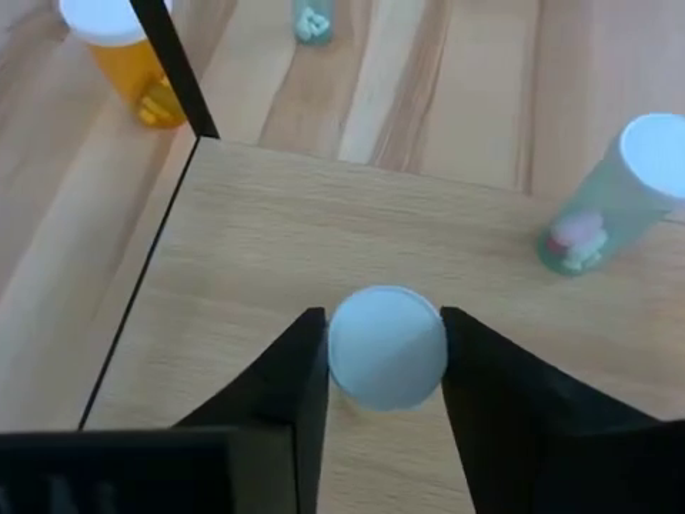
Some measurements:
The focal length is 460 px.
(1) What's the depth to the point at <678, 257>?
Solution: 170 mm
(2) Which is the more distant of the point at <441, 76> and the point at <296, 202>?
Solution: the point at <441, 76>
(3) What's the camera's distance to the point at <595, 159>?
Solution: 241 mm
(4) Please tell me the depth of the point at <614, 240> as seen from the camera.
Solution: 147 mm
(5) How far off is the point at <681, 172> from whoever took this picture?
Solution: 114 mm
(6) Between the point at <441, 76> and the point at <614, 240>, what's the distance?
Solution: 154 mm
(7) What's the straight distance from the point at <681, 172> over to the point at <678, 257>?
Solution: 73 mm
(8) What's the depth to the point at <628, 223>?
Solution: 133 mm
